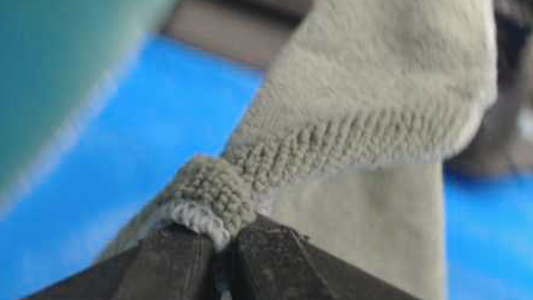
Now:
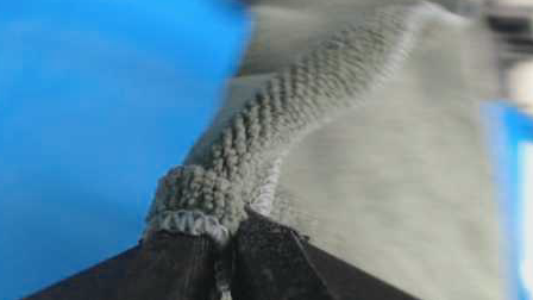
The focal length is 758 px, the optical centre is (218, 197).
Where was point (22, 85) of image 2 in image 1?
hidden
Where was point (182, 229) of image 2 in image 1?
moved
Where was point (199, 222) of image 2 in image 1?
moved
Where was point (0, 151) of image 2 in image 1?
out of view
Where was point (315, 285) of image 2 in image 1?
on the gripper
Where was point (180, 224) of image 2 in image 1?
moved
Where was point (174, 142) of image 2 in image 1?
hidden
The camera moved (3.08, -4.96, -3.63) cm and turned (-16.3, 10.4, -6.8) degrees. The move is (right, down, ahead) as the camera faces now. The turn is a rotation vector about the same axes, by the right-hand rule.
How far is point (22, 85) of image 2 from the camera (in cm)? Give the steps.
In image 1: hidden, so can't triangulate
Depth by eye: about 66.6 cm
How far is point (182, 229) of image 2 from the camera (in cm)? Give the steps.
In image 1: it moved, so can't triangulate
Depth by eye: about 13.0 cm
